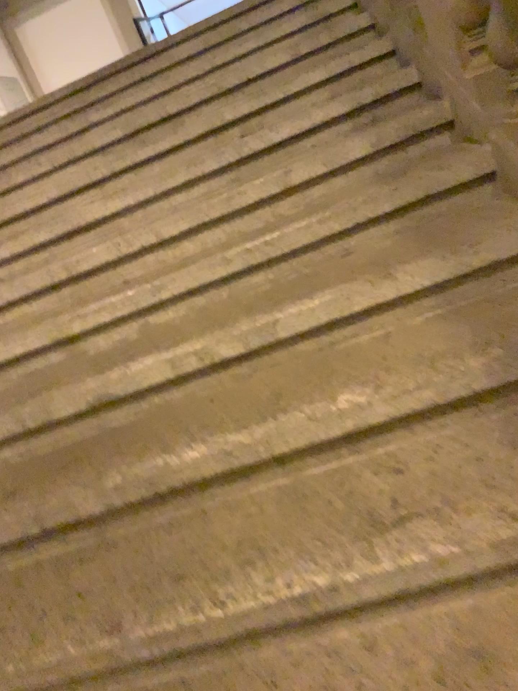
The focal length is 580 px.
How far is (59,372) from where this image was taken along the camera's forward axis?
1.84 m

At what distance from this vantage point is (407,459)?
1266 mm

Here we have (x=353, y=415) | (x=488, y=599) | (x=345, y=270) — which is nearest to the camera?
(x=488, y=599)

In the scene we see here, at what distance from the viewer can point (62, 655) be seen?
3.87 feet

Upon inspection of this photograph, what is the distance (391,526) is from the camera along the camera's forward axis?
1.10 meters

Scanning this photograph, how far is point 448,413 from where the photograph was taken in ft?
4.45

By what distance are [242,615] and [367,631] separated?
236 millimetres

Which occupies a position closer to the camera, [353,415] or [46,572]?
[353,415]

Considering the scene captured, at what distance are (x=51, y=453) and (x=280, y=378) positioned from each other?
27.8 inches

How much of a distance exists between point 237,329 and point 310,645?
0.86 metres

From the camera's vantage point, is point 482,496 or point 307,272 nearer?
point 482,496

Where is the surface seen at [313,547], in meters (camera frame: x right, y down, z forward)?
(0.11, 0.41, 1.13)

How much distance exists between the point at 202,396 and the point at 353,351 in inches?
17.1

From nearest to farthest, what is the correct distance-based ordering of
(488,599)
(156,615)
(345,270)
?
(488,599) < (156,615) < (345,270)

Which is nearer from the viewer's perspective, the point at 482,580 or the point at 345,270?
the point at 482,580

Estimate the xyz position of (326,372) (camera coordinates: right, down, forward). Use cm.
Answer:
(17, 9, 146)

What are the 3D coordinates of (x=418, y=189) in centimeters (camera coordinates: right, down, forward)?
(50, -47, 181)

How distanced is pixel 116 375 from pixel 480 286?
3.53 ft

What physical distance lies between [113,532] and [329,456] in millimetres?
579

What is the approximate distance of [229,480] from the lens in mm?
1444

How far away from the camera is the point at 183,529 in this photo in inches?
53.3

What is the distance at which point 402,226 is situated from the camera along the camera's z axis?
69.3 inches

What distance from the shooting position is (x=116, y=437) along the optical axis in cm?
161
